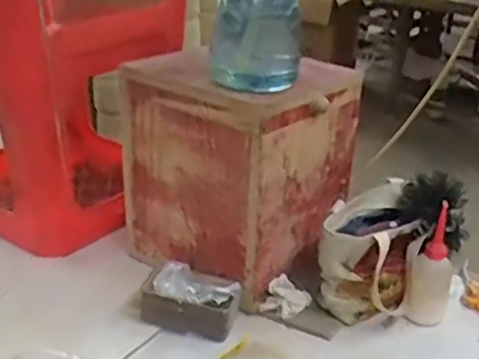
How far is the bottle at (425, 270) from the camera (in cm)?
91.9
